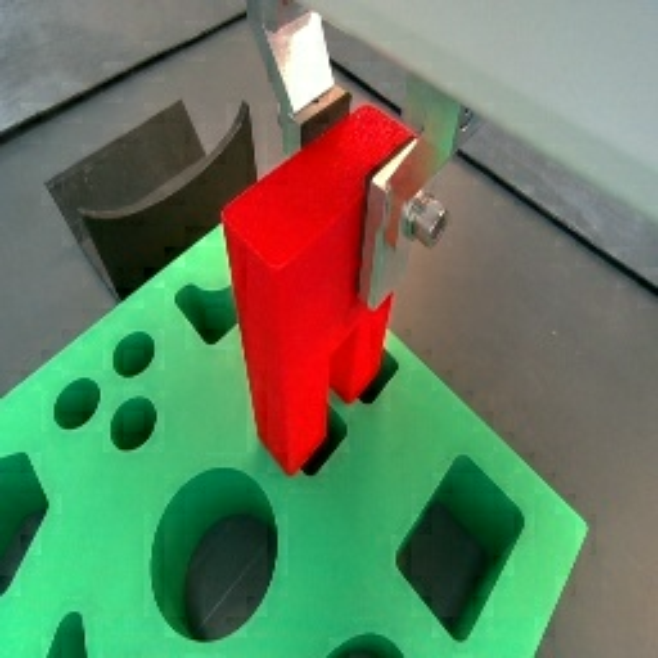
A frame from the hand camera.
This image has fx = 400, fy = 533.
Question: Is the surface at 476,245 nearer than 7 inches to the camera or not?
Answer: no

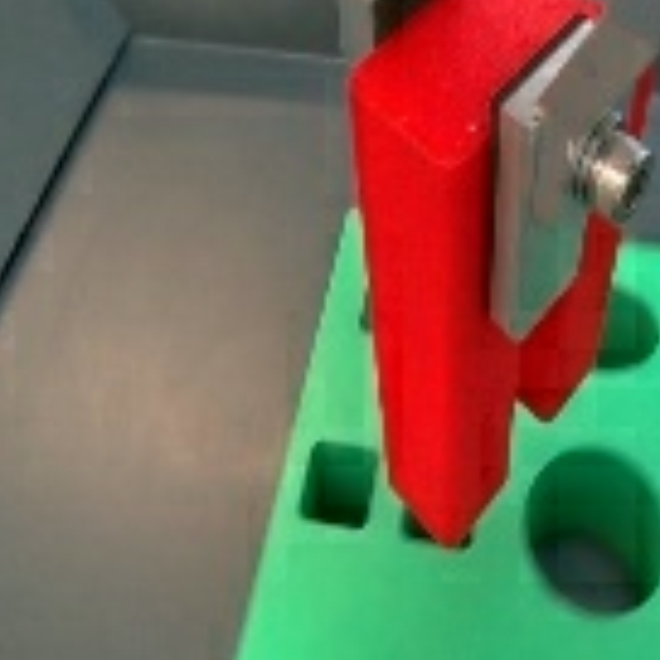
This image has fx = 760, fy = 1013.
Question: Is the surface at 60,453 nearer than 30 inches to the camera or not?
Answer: yes

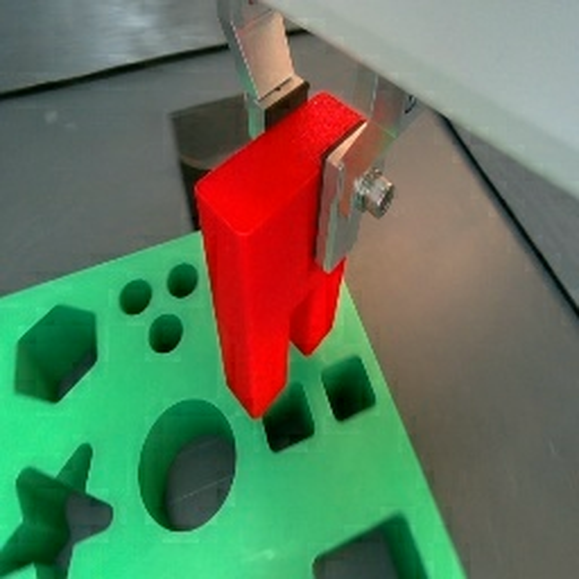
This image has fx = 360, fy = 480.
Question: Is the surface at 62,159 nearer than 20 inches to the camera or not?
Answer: yes

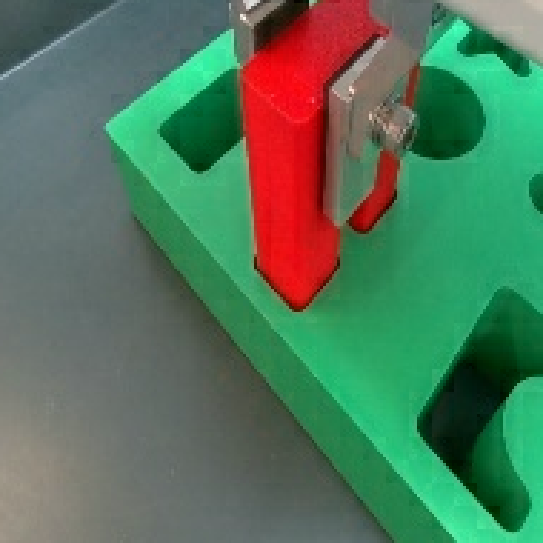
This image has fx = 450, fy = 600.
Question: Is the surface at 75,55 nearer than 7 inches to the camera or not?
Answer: no

